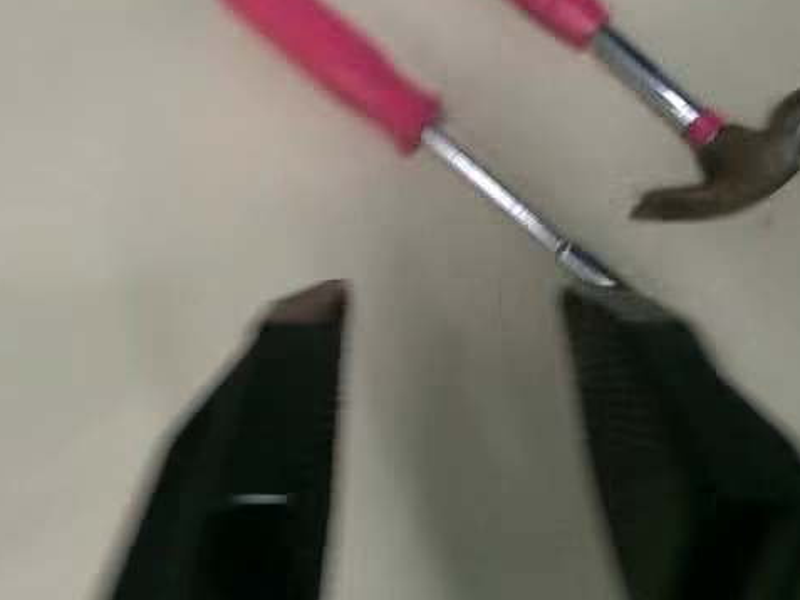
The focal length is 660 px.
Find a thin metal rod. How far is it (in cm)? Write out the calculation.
Location: (616, 51)
Endpoints: (597, 35), (693, 121)
Span in pixels = sqrt((693 - 597)^2 + (121 - 35)^2) = 129 px
True span ≈ 4.2 cm
Distance from the camera = focal length * true span / span in pixels = 660 * 4.2 / 129 = 21.5 cm
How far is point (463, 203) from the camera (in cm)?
19.8
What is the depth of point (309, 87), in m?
0.210
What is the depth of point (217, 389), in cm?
7.1
